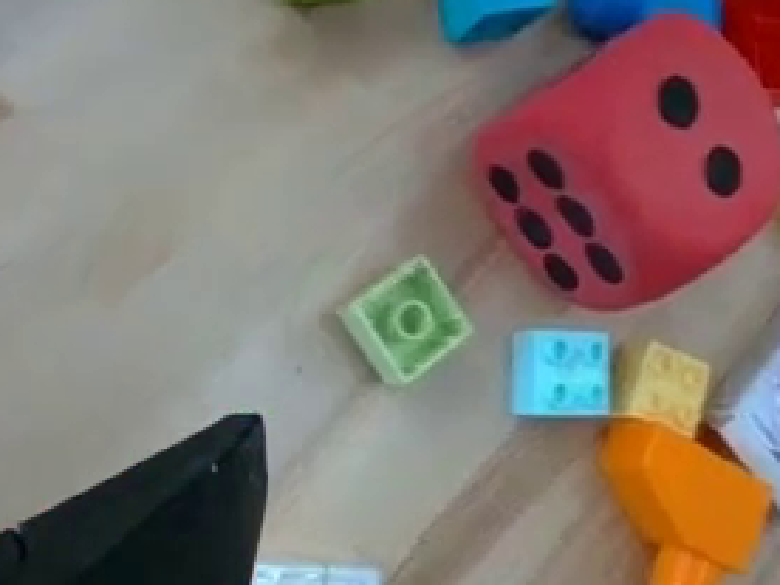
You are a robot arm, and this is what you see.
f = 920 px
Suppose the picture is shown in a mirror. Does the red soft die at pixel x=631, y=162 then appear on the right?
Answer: no
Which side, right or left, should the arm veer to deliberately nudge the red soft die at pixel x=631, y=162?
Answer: right
